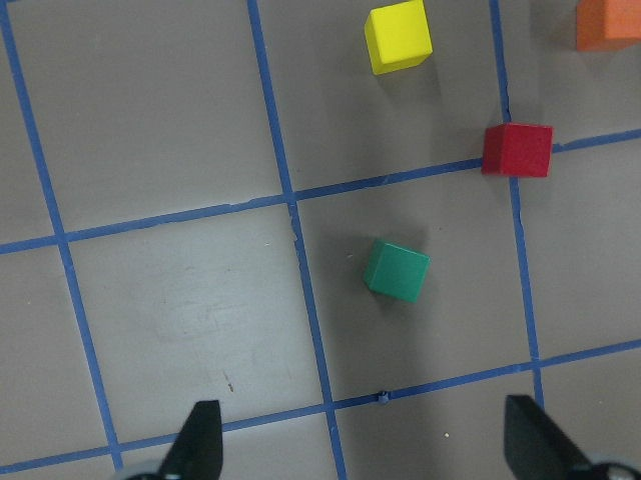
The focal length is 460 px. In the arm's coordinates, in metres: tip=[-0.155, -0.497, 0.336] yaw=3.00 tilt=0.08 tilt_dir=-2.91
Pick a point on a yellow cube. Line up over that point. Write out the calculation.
Yellow cube: at (397, 32)
Going straight down, the gripper lands at: (315, 268)
Gap right in the picture: about 0.078 m
Gap up in the picture: about 0.225 m
Picture right, in the arm's axes = (cos(yaw), sin(yaw)) = (cos(3.00), sin(3.00)) = (-0.990, 0.141)
Picture up, in the arm's axes = (-sin(yaw), cos(yaw)) = (-0.141, -0.990)
Move = gap right * picture right + gap up * picture up = 0.078 * (-0.990, 0.141) + 0.225 * (-0.141, -0.990) = (-0.109, -0.212) m
Goal = tip + move = (-0.155, -0.497) + (-0.109, -0.212) = (-0.264, -0.709) m
Distance to move = sqrt((-0.109)^2 + (-0.212)^2) = 0.238 m
Lined up before moving (within 0.02 m)? 0.238 >= 0.02, so no
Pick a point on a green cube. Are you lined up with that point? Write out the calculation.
Green cube: at (397, 269)
Going straight down, the gripper lands at: (315, 268)
Gap right in the picture: about 0.078 m
Gap up in the picture: about 0.004 m
Picture right, in the arm's axes = (cos(yaw), sin(yaw)) = (cos(3.00), sin(3.00)) = (-0.990, 0.141)
Picture up, in the arm's axes = (-sin(yaw), cos(yaw)) = (-0.141, -0.990)
Move = gap right * picture right + gap up * picture up = 0.078 * (-0.990, 0.141) + 0.004 * (-0.141, -0.990) = (-0.078, 0.007) m
Goal = tip + move = (-0.155, -0.497) + (-0.078, 0.007) = (-0.233, -0.490) m
Distance to move = sqrt((-0.078)^2 + 0.007^2) = 0.078 m
Lined up (within 0.02 m)? 0.078 >= 0.02, so no
